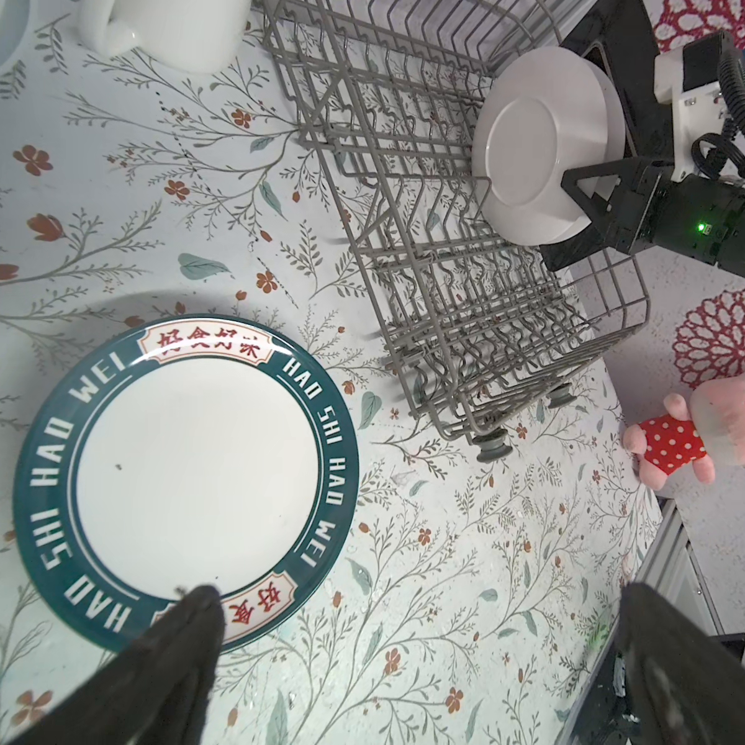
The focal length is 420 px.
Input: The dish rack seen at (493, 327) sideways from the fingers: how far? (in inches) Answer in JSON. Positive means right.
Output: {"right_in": 2.5}
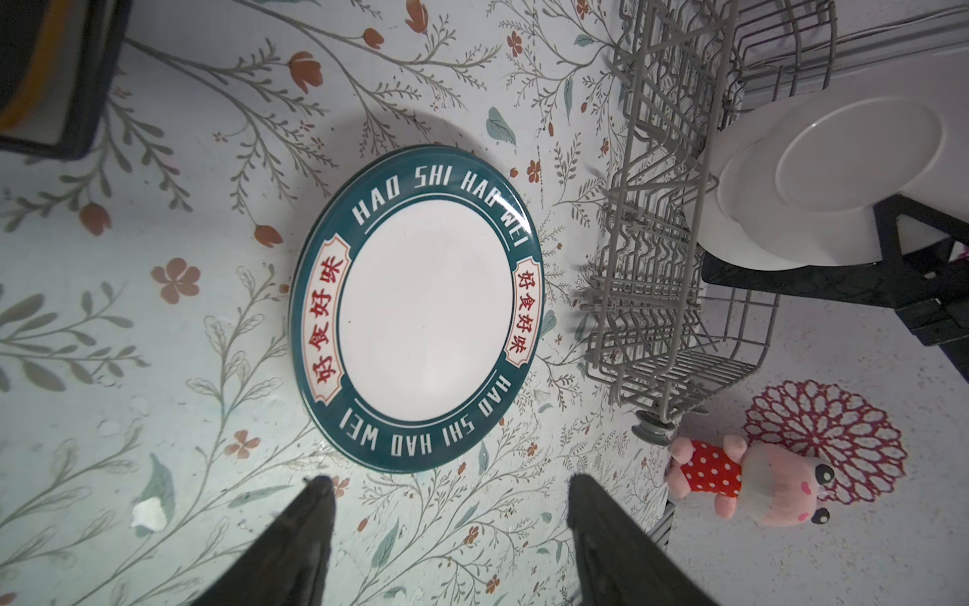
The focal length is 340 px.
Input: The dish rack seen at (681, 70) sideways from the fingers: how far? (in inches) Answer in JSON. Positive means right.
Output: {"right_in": 9.2}
